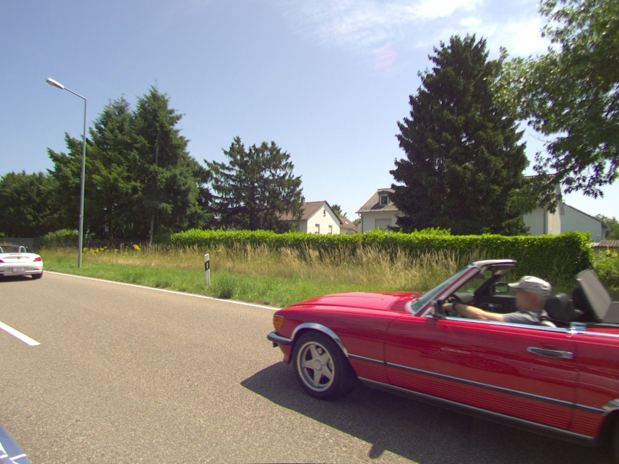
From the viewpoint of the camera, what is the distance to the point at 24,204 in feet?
162

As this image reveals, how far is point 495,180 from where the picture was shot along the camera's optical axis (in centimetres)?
2367

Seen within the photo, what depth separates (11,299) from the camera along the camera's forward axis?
876 centimetres

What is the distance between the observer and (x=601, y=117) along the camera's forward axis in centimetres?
890

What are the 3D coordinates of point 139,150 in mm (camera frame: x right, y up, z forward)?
(-14831, 6860, 32935)

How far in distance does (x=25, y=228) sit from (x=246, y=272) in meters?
51.5

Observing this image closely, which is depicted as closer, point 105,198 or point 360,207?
point 105,198

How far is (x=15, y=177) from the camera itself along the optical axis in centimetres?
5272

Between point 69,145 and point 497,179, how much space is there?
129 ft

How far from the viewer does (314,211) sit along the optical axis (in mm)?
60854

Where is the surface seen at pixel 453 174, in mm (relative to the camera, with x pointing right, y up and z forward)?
(8369, 3223, 22790)

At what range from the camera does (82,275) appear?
1486 cm

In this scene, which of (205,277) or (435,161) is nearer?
(205,277)

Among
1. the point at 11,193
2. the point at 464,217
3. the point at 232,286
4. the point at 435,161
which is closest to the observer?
the point at 232,286

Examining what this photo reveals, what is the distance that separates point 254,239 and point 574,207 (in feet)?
187

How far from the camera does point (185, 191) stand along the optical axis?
103 ft

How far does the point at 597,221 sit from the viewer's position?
58.5m

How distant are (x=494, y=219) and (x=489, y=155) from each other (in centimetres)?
364

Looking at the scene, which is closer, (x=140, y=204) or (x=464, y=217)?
(x=464, y=217)

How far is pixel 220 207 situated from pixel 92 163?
1645 centimetres

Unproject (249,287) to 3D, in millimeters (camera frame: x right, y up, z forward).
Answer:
(-1616, -1433, 10269)

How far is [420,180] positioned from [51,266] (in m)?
21.1

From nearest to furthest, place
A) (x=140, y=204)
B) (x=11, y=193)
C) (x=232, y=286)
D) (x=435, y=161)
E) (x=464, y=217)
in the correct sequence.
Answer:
(x=232, y=286) → (x=464, y=217) → (x=435, y=161) → (x=140, y=204) → (x=11, y=193)
